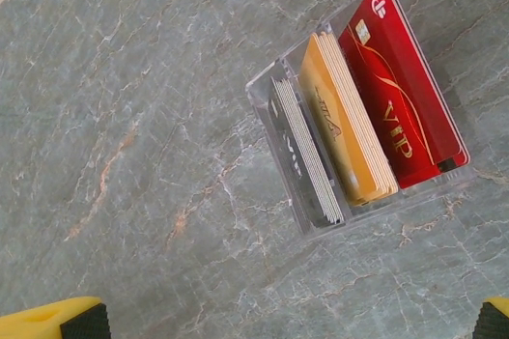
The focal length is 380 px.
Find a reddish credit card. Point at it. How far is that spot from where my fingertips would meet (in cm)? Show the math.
Where the fingertips would meet: at (291, 313), depth ≈ 9.3 cm
Reddish credit card: at (419, 138), depth ≈ 17.1 cm
Ahead = object depth - fingertip depth = 17.1 - 9.3 = 7.8 cm
Right of the fingertips ≈ 5.8 cm
Down from the fingertips ≈ -5.0 cm
Total distance = √(ahead² + right² + down²) = √(7.8² + 5.8² + (-5.0)²) = 10.9 cm
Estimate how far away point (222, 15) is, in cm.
29.6
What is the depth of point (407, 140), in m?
0.178
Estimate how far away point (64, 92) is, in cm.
41.0
